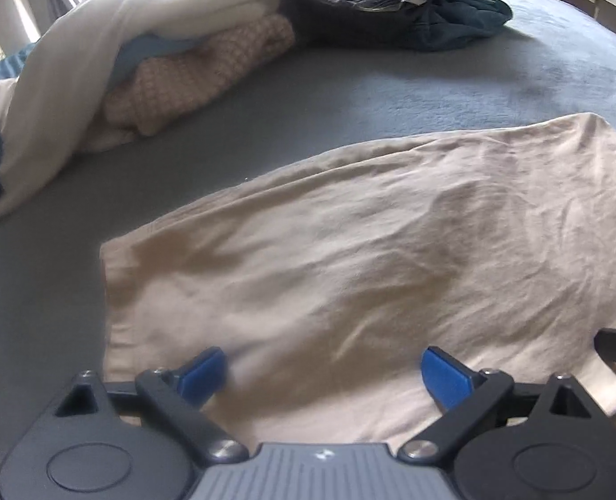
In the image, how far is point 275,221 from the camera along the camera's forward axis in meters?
0.18

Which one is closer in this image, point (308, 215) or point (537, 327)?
point (537, 327)

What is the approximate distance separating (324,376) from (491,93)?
0.28m

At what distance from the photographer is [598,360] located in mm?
115

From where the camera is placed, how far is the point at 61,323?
201 mm

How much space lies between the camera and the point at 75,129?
293 millimetres

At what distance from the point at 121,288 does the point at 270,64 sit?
0.29 m

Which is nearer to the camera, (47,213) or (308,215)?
(308,215)

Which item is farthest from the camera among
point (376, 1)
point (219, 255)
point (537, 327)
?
point (376, 1)

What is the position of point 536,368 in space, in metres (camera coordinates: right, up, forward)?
(0.108, -0.055, 0.122)

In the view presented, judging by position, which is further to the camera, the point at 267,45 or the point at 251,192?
the point at 267,45

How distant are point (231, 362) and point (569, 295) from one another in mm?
181

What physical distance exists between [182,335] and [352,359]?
3.46 inches

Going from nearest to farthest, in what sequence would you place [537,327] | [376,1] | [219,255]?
[537,327] < [219,255] < [376,1]

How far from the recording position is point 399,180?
187 mm

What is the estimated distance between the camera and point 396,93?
0.854 ft

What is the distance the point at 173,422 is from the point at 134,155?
0.993ft

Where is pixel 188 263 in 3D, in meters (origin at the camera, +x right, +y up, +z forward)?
(-0.069, -0.007, 0.182)

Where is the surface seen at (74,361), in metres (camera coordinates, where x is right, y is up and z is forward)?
(-0.165, -0.074, 0.180)

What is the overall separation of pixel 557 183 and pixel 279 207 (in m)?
0.19

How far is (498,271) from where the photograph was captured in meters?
0.15

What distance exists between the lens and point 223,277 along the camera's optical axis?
174 millimetres

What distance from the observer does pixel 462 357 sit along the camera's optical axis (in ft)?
0.44
